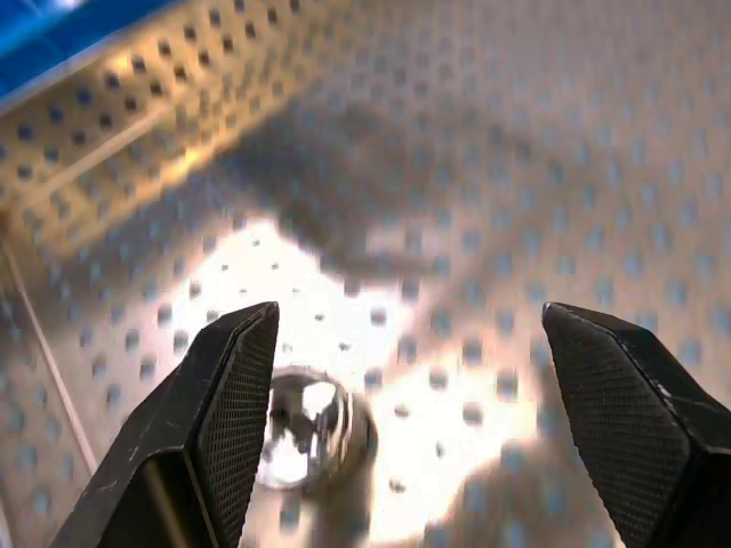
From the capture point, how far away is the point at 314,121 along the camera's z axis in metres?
0.206

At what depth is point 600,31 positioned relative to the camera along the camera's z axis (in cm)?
20.4

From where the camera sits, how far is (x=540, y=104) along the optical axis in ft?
0.618

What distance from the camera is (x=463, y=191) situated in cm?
17.4

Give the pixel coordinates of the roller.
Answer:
[308,424]

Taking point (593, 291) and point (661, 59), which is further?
point (661, 59)

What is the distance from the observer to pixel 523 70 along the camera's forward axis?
20.0 centimetres

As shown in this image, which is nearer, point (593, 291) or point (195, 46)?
point (593, 291)

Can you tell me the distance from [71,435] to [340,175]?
0.136 meters

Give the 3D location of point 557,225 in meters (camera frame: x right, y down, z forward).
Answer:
(0.071, -0.019, 0.160)

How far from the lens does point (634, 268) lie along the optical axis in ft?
0.484

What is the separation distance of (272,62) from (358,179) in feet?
0.304

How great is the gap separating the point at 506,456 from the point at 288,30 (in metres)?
0.225

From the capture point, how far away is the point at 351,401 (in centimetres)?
14.0

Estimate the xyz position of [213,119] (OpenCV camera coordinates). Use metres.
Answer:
(-0.070, -0.077, 0.217)

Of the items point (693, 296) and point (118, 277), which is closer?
point (693, 296)

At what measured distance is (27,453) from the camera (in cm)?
15.3
